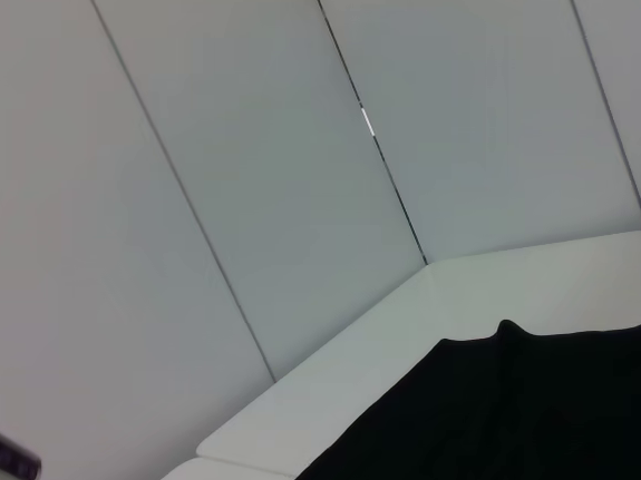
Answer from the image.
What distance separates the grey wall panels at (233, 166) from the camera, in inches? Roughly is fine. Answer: 41 in
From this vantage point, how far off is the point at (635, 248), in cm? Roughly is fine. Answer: 93 cm
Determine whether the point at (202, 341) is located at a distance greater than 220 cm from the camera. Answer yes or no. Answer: no
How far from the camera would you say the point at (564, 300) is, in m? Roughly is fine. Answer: 0.87 m
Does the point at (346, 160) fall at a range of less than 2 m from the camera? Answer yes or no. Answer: yes
